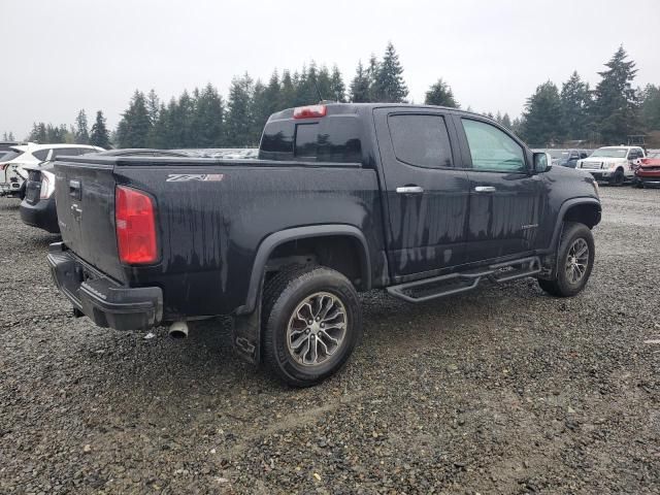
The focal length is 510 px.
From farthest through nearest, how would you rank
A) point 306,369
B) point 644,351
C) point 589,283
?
point 589,283 → point 644,351 → point 306,369

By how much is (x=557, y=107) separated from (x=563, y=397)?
7598 cm

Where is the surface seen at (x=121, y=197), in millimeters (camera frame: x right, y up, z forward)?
(-1142, 273, 2764)

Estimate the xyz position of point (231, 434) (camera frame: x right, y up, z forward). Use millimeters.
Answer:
(-572, -1088, 2938)

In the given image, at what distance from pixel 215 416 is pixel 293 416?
0.49 meters

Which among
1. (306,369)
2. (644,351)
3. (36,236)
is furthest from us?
(36,236)

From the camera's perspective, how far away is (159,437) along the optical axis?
2.90 meters

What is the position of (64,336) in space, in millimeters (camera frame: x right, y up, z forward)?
(-2301, -773, 4379)

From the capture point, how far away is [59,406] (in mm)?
3223

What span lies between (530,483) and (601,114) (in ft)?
241

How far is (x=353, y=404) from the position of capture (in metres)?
3.27

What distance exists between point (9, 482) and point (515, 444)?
104 inches

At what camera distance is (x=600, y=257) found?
786 centimetres

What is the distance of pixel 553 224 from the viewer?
204 inches

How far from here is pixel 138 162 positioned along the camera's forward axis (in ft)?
9.23

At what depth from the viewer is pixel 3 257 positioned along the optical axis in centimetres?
749

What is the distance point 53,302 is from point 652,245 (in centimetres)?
925

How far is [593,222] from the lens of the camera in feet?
19.3

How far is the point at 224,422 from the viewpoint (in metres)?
3.07

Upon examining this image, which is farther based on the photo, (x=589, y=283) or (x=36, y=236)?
(x=36, y=236)

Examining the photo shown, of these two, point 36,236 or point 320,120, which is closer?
point 320,120

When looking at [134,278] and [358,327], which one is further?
[358,327]

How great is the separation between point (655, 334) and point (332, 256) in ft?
9.99
